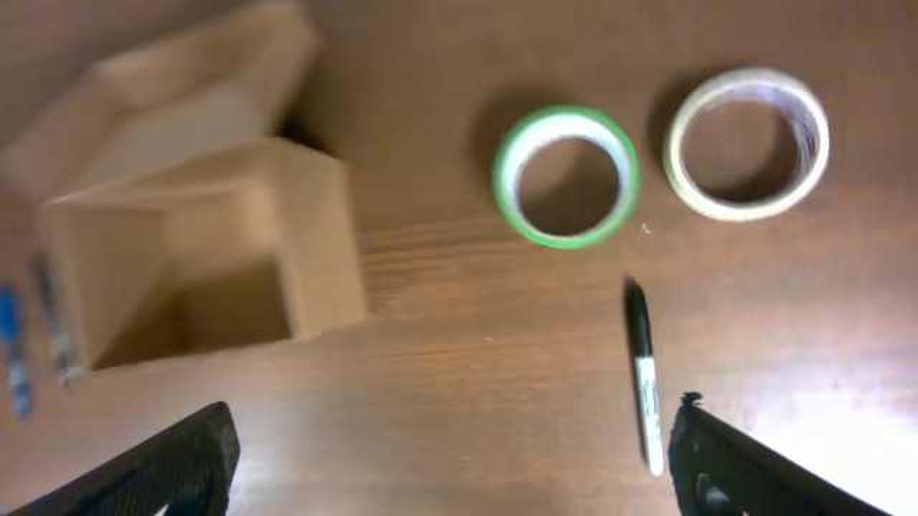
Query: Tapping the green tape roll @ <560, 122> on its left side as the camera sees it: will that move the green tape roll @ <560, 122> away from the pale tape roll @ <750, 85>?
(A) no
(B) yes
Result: A
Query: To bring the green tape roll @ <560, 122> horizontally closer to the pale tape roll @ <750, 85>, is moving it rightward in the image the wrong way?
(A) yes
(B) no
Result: B
